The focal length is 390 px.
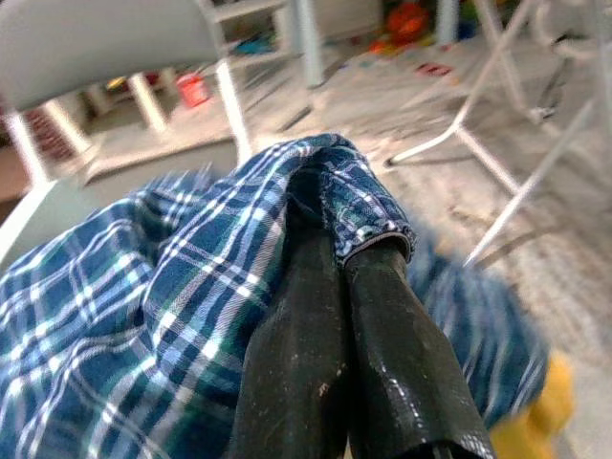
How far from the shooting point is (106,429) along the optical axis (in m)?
0.082

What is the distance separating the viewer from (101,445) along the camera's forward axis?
0.270ft

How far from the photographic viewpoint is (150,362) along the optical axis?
84mm

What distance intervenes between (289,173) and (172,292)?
0.128 ft

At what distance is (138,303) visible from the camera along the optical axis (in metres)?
0.099

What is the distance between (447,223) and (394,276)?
111.2cm

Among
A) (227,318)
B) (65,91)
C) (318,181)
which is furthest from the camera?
(65,91)

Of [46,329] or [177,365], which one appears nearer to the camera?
[177,365]

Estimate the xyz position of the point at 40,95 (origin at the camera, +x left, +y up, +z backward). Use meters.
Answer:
(0.530, 0.266, -0.766)

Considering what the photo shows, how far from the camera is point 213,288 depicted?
82 mm

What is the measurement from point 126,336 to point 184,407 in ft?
0.087

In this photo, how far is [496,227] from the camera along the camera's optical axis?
953 mm

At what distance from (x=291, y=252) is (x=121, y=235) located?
2.74 inches

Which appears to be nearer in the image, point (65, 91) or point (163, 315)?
point (163, 315)

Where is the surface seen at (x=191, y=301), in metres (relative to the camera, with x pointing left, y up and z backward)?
(0.025, -0.015, -0.082)

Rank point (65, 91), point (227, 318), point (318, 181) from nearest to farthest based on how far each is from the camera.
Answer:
point (227, 318)
point (318, 181)
point (65, 91)

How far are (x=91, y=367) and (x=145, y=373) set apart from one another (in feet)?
0.045

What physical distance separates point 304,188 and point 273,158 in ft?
0.042

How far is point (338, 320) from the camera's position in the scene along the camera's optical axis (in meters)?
0.063

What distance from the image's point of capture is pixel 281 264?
0.080m

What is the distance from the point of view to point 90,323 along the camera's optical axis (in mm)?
105

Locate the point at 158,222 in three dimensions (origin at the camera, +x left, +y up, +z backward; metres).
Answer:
(0.050, 0.002, -0.130)

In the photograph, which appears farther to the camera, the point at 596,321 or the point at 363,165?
the point at 596,321
